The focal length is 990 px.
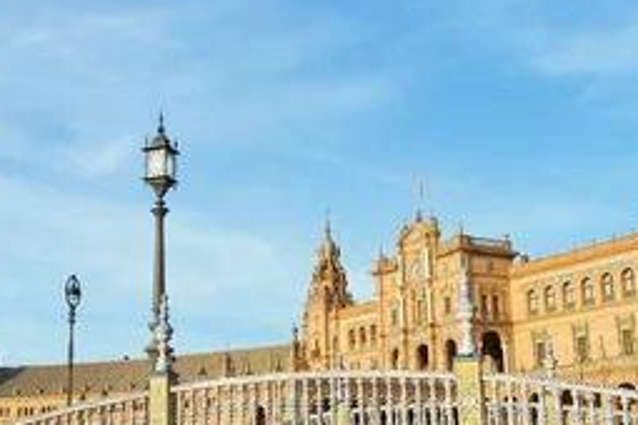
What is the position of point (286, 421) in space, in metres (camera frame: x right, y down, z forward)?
(-0.43, 2.75, 12.94)

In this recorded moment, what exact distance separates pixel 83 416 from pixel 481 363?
598cm

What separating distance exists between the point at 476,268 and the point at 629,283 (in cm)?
1233

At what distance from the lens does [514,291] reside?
3159 inches

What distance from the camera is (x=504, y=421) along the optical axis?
462 inches

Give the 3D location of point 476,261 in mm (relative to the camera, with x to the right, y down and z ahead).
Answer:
(12335, 3927, 79525)

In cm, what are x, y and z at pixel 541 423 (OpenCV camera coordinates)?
(249, 239, 1134)

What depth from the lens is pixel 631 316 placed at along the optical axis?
2762 inches

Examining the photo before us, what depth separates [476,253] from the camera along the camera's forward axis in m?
80.1

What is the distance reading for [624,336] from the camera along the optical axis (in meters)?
70.3

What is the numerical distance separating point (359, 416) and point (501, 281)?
6932 centimetres

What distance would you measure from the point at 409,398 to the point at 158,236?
18.9ft

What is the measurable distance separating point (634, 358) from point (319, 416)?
53371mm

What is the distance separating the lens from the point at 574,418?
1114cm

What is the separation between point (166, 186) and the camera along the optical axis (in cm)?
1698

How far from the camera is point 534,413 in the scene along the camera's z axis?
12.0m

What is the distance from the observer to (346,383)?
12832mm
